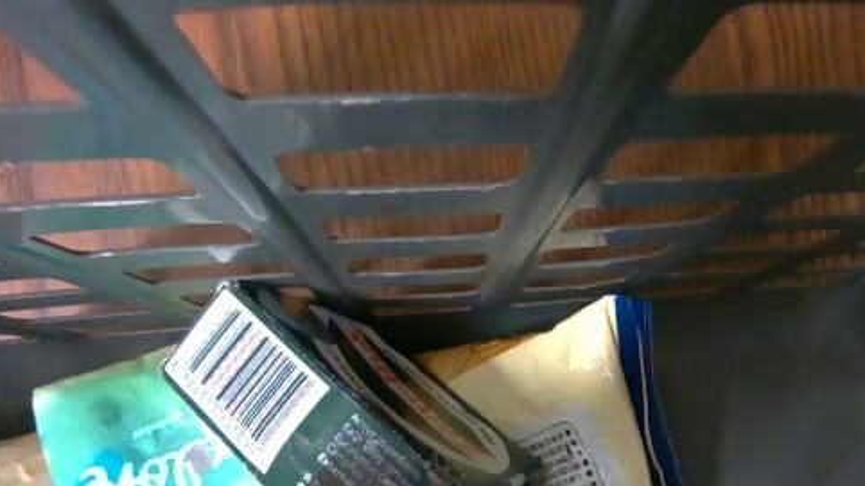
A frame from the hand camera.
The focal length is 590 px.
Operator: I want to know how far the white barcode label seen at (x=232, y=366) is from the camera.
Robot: 4.2in.
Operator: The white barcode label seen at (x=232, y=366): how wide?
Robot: 0.7in.
